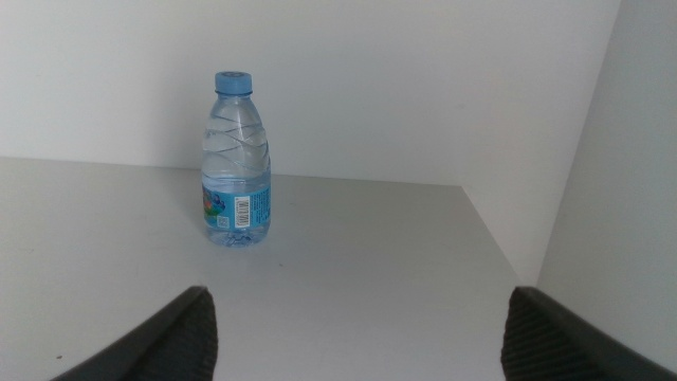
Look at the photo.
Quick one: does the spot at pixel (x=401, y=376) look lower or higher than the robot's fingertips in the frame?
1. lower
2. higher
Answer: 1.
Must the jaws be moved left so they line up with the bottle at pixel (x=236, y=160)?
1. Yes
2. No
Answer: 1.
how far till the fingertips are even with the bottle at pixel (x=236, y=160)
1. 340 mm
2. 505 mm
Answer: 1.
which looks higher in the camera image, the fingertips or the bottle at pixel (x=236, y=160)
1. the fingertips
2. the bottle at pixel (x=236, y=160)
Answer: 2.
